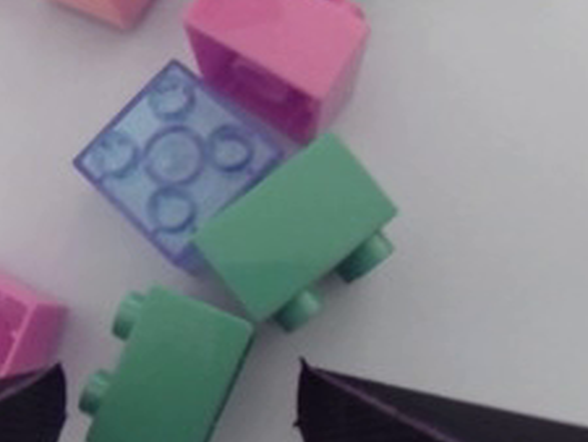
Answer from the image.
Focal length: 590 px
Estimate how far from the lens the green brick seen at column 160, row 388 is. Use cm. 9.6
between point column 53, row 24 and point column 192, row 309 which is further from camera point column 53, row 24
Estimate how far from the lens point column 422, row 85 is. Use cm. 13.9
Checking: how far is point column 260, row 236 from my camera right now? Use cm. 10.1
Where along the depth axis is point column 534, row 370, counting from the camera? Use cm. 12.8
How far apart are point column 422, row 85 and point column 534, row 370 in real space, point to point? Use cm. 7.2
